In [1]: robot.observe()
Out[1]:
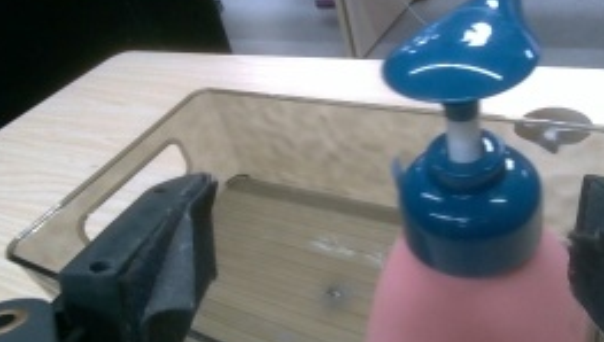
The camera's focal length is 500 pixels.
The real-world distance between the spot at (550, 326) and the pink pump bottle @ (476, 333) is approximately 2.0cm.
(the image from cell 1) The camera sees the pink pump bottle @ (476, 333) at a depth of 12.6cm.
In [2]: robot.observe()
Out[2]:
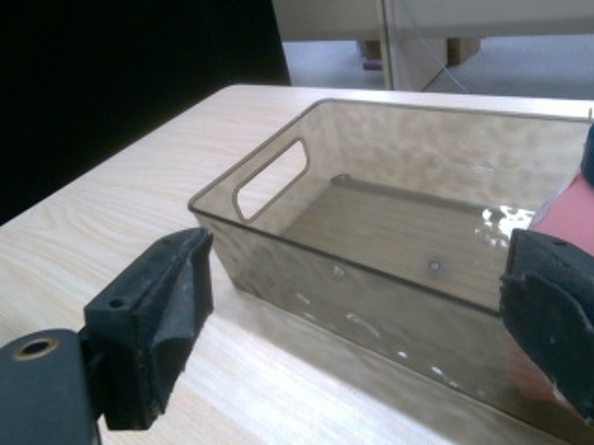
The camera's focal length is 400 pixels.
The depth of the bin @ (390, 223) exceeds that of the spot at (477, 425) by 12.5cm.
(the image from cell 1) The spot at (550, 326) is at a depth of 12.6cm.
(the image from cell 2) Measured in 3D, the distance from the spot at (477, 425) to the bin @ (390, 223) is 15.8cm.
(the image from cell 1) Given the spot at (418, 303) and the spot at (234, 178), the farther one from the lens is the spot at (234, 178).
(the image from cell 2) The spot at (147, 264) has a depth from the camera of 8.0cm.
